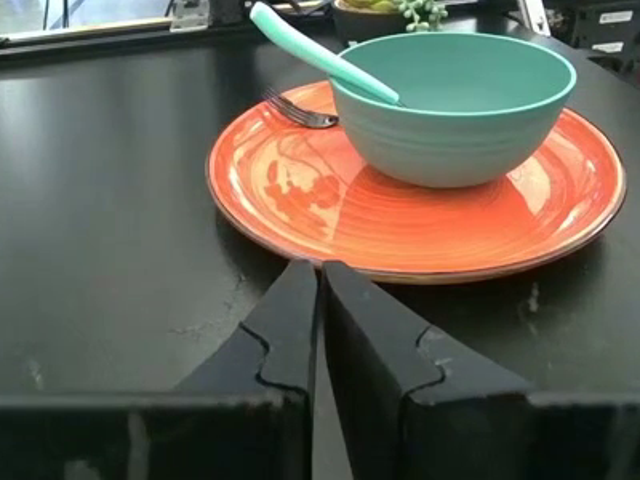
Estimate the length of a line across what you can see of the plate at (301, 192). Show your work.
Actual size ≈ 23.7 cm
Opposite edges: (211, 189), (622, 200)
Size in the image = √((622 - 211)² + (200 - 189)²) = 411 px
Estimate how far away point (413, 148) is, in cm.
28.4
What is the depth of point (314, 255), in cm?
27.8
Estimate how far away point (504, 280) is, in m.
0.28
